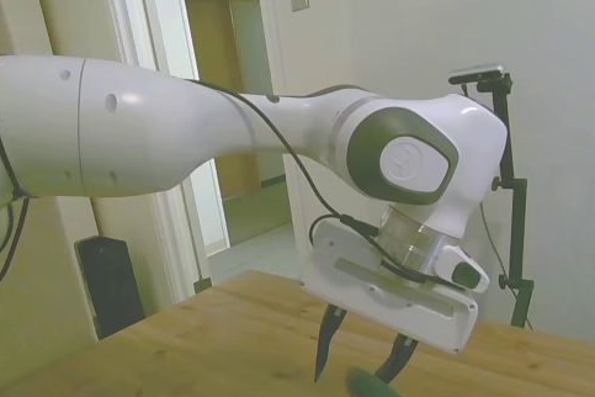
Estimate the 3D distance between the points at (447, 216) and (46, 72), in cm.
36.4
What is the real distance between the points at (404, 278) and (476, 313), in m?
0.088
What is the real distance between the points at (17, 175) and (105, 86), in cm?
8.9
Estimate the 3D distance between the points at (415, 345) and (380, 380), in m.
0.060
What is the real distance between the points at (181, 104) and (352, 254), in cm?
23.6
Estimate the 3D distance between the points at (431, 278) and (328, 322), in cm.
12.5
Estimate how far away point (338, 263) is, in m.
0.522
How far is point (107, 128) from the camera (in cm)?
34.6
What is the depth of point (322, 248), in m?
0.518
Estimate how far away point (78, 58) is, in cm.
36.6
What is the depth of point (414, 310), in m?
0.525
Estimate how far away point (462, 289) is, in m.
0.509
